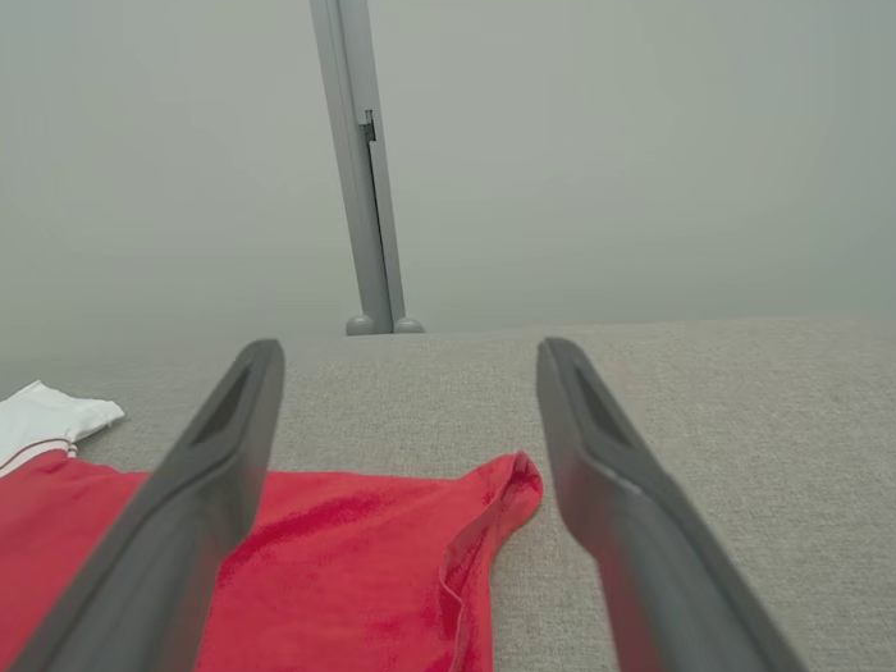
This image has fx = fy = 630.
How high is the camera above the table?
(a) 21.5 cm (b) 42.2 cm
a
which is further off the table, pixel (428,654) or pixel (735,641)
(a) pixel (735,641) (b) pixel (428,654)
a
